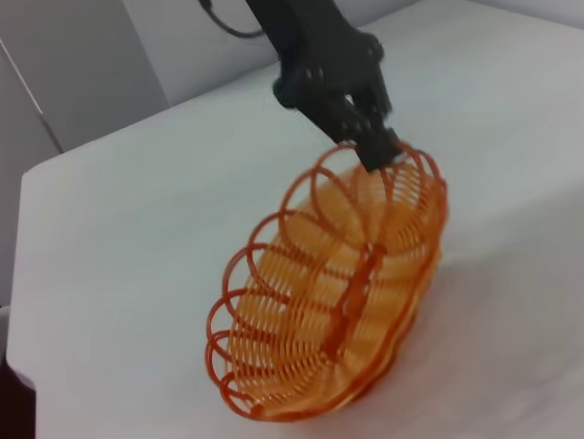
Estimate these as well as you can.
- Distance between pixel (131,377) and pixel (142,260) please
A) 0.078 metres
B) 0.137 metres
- B
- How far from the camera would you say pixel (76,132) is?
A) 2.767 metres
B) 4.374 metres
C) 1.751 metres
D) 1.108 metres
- D
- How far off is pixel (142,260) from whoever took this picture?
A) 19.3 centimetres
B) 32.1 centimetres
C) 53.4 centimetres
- C
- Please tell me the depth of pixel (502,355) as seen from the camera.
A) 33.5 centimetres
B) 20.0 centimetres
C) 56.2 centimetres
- A
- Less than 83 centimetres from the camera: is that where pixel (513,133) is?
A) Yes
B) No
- A
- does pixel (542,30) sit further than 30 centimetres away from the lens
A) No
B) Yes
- B
